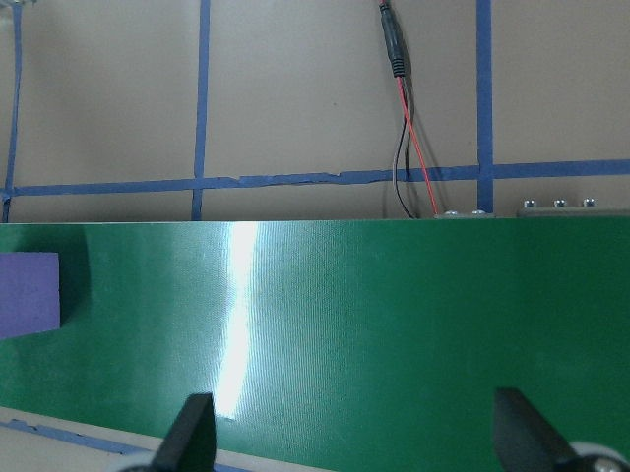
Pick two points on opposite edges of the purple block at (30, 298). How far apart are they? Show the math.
Actual size ≈ 5.9 cm
Opposite edges: (30, 253), (30, 333)
Size in the image = 333 - 253 = 80 px
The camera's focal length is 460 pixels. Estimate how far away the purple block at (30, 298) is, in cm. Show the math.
Distance = focal length × actual size / size in the image = 460 × 5.9 / 80 = 33.9 cm
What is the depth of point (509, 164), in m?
0.311
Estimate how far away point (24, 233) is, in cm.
37.0
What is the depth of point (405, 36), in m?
0.344
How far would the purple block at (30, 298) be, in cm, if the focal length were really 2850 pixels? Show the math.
Distance = focal length × actual size / size in the image = 2850 × 5.9 / 80 = 210.2 cm
